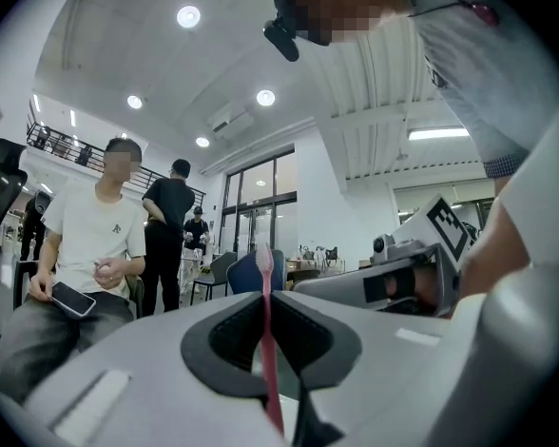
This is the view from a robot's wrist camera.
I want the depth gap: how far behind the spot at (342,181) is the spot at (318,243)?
Around 0.48 meters
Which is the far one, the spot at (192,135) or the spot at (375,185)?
The spot at (192,135)
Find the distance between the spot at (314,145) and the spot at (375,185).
Around 2.10 meters
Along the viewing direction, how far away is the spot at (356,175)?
Around 3.11 meters
